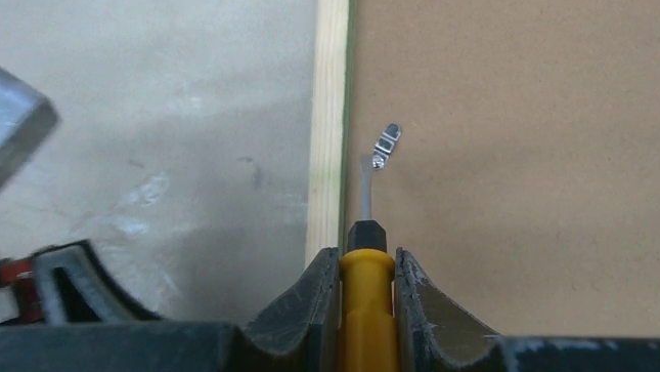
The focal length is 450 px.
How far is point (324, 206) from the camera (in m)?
0.204
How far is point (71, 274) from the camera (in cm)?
13.2
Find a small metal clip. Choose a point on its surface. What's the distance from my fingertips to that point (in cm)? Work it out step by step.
Where the fingertips would meet: at (369, 263), depth ≈ 14.8 cm
Small metal clip: at (384, 147), depth ≈ 21.0 cm
Forward = object depth − fingertip depth = 21.0 − 14.8 = 6.2 cm
Right of the fingertips ≈ 0.6 cm
Down from the fingertips ≈ -4.4 cm
Total distance = √(forward² + right² + down²) = √(6.2² + 0.6² + (-4.4)²) = 7.6 cm
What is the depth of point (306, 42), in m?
0.229
